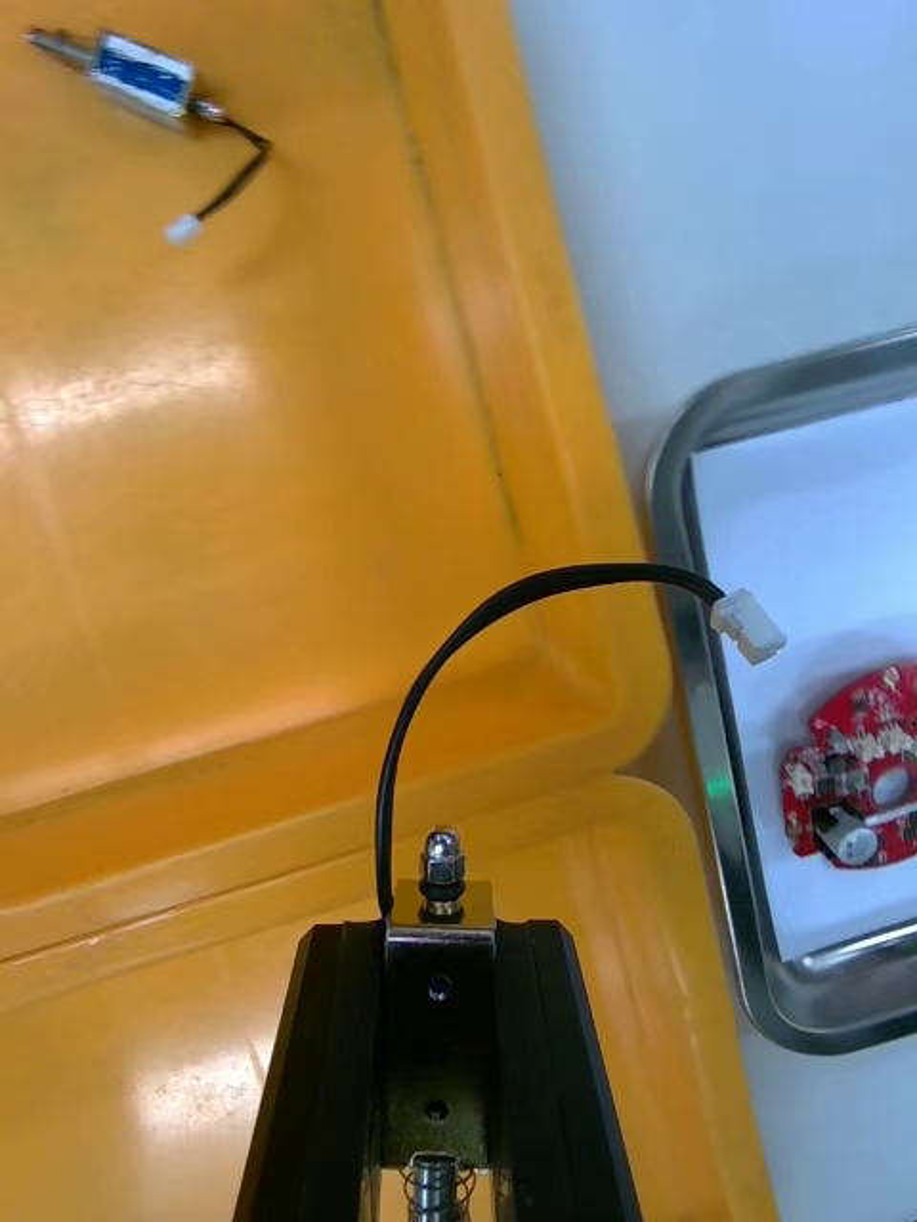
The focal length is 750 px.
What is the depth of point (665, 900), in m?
0.226
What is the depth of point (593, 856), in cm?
28.7
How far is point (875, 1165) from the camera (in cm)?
32.8
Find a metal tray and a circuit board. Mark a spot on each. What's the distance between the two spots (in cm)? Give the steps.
Metal tray: pixel (851, 995), depth ≈ 29.2 cm
Circuit board: pixel (858, 783), depth ≈ 28.4 cm
Gap in the image plane ≈ 8.6 cm
Depth gap = 29.2 - 28.4 = 0.8 cm
Total distance = sqrt(gap in the image plane^2 + depth gap^2) = sqrt(8.6^2 + 0.8^2) = 8.6 cm
